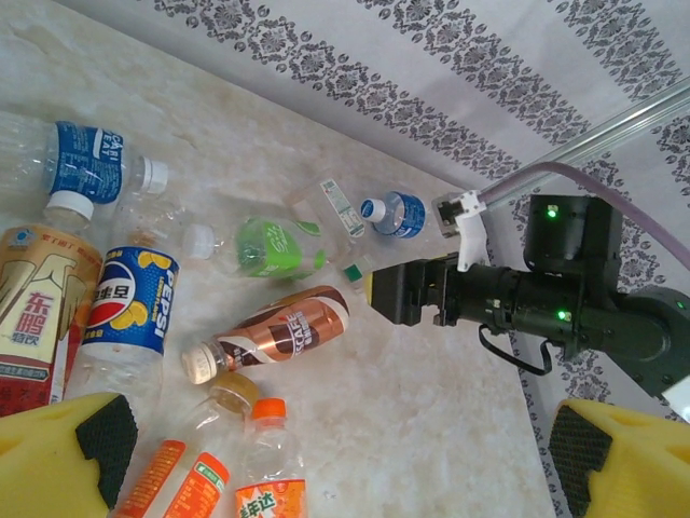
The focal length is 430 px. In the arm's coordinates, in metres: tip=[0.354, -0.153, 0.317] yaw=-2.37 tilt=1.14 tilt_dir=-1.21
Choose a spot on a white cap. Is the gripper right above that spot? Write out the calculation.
White cap: pixel (70, 200)
Spot straight below the gripper: (55, 478)
Error right in the picture ≈ -0.056 m (measured in the arm's xy plane; from this camera angle, the point appears right of the landing spot)
Error up in the picture ≈ 0.185 m
Picture right, in the arm's axes = (cos(yaw), sin(yaw)) = (cos(-2.37), sin(-2.37)) = (-0.717, -0.697)
Picture up, in the arm's axes = (-sin(yaw), cos(yaw)) = (0.697, -0.717)
Move = error right × picture right + error up × picture up = -0.056 × (-0.717, -0.697) + 0.185 × (0.697, -0.717) = (0.169, -0.094) m
Target = tip + move = (0.354, -0.153) + (0.169, -0.094) = (0.523, -0.247) m
Distance to move = √(0.169² + (-0.094)²) = 0.193 m
Lined up (within 0.02 m)? 0.193 ≥ 0.02, so no
